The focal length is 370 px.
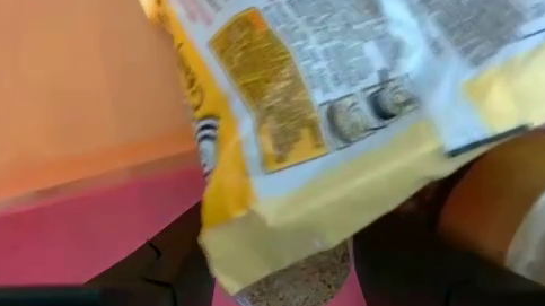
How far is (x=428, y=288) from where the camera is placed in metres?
0.07

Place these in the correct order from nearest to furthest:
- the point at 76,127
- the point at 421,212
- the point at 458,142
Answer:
the point at 458,142, the point at 421,212, the point at 76,127

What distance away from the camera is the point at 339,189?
0.06 m

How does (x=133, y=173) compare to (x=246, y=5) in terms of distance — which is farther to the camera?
(x=133, y=173)

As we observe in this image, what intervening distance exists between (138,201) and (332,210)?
0.13 meters

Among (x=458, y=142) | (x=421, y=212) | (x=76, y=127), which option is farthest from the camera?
(x=76, y=127)

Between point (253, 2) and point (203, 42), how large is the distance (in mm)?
14

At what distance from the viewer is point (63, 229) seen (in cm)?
17.1

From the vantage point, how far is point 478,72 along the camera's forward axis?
66mm

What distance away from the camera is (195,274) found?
0.07 meters

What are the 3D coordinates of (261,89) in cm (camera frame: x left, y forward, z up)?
(0.2, 6.9, 1.2)

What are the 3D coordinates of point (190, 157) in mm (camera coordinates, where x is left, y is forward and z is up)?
(40, 173, -2)

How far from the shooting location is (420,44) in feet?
0.23

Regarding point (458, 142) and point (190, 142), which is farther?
point (190, 142)

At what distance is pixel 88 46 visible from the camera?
165mm

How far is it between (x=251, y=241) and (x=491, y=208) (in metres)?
0.05

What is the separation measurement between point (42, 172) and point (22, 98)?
3.6cm

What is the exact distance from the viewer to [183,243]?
0.07 m

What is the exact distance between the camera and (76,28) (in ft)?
0.54

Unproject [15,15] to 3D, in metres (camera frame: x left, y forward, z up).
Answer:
(0.121, 0.161, 0.065)

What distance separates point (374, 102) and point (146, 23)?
13.6cm

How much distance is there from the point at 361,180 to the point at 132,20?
0.15m
